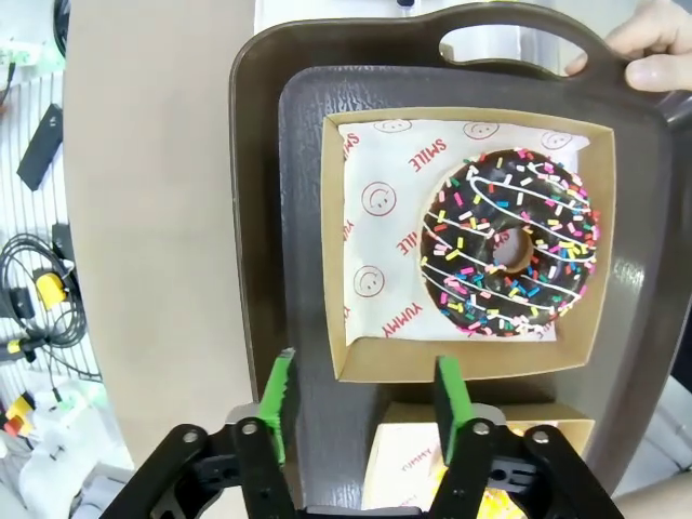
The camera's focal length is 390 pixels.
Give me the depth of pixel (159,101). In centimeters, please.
roughly 37.5 centimeters

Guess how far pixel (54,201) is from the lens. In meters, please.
roughly 0.546 meters

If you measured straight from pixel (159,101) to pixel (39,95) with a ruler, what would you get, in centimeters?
roughly 36.7 centimeters

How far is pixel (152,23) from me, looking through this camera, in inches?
roughly 13.6 inches

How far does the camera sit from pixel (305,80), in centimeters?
roughly 19.2 centimeters

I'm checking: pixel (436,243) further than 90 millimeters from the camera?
yes

